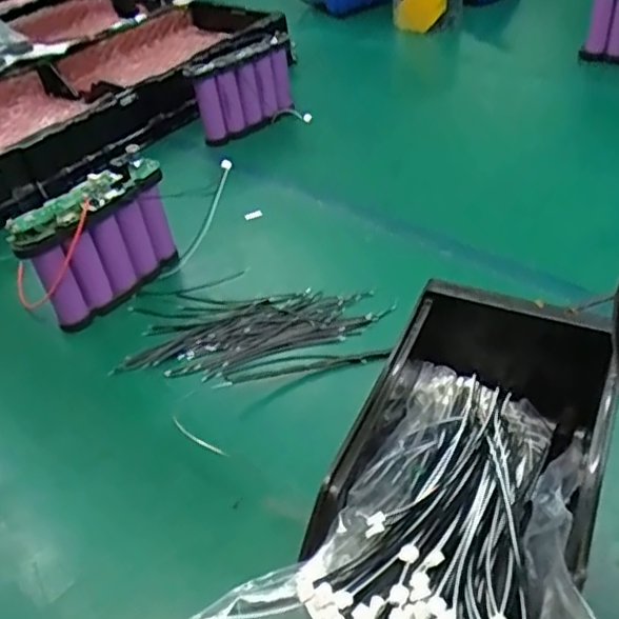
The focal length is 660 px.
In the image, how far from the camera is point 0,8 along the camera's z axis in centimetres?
87.5

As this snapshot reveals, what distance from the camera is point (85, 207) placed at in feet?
1.444

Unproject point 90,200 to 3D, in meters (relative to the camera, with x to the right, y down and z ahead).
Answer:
(-0.147, -0.073, 0.444)

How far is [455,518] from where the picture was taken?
29.1 cm

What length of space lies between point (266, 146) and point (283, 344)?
1.038ft

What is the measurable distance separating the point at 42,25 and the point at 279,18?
0.291m

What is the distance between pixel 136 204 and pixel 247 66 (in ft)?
0.777

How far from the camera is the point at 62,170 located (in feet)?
2.035

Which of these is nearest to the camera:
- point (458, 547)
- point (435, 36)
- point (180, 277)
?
point (458, 547)

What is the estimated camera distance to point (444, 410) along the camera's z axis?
14.03 inches

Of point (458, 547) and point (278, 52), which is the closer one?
point (458, 547)

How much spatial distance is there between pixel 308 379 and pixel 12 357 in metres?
0.206

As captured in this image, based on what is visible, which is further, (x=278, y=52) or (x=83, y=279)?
(x=278, y=52)

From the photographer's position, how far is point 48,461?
1.261ft

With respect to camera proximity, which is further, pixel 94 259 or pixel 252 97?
pixel 252 97

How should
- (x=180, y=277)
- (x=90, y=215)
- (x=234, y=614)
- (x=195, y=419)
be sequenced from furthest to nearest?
(x=180, y=277)
(x=90, y=215)
(x=195, y=419)
(x=234, y=614)

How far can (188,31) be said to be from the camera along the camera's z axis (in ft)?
2.787

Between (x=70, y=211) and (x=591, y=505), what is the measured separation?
1.158 ft

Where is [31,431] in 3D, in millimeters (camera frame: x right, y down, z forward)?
(-169, 74, 402)

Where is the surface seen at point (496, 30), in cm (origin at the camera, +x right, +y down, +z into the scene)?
(26.5, -39.7, 94.0)

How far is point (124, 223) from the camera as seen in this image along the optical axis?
471 mm

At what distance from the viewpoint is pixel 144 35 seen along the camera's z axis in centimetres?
79.4

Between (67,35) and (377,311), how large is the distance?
0.633 metres
